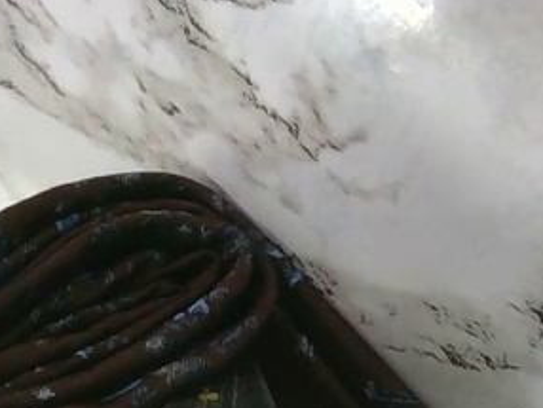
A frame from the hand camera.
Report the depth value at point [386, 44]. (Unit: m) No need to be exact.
about 0.12 m
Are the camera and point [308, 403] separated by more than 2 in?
yep
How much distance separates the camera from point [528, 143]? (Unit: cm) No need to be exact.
about 12 cm
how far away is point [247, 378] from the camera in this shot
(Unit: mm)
about 124 mm
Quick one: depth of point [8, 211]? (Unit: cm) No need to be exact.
about 12 cm
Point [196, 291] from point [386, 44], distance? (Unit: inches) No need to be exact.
about 2 in
